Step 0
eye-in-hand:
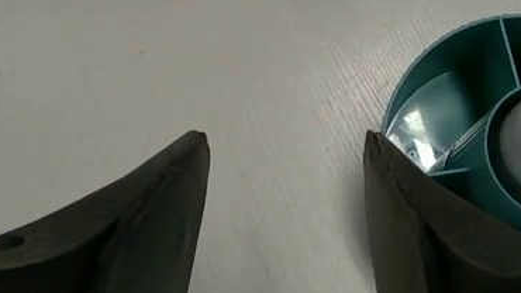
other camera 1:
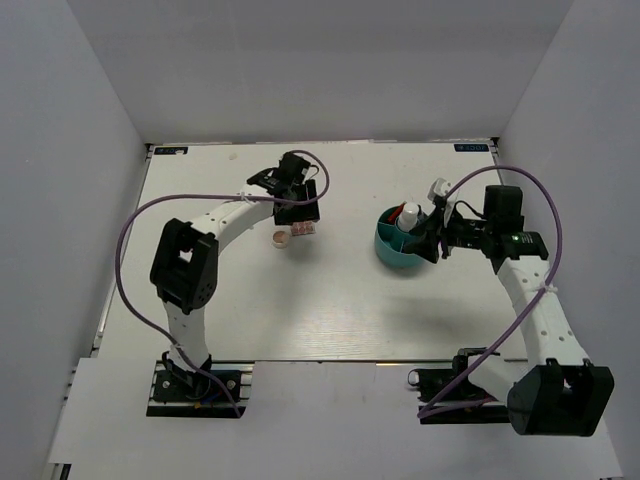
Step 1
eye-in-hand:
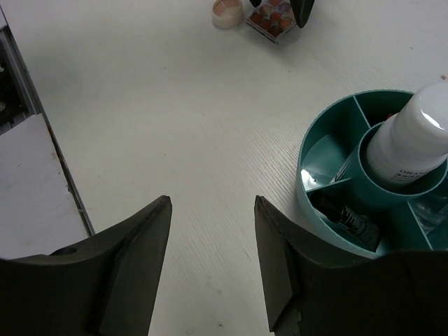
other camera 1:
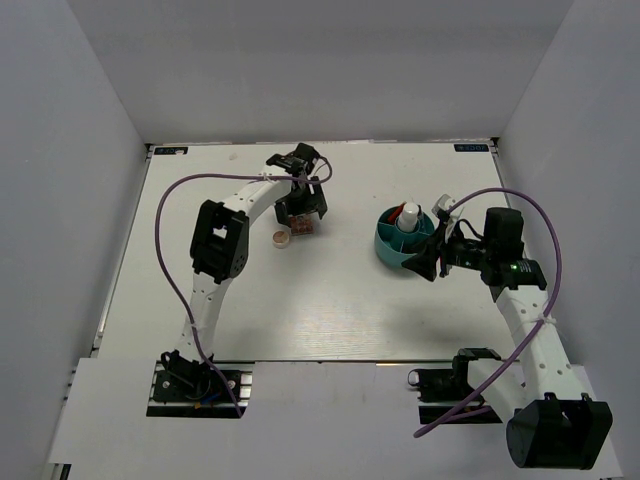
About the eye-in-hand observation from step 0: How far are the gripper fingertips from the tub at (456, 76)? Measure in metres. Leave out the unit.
0.214
